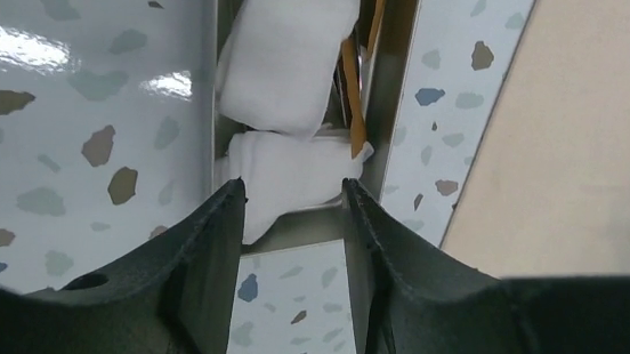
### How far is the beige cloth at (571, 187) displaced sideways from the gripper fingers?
Right by 0.20 m

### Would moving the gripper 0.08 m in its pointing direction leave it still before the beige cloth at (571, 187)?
Yes

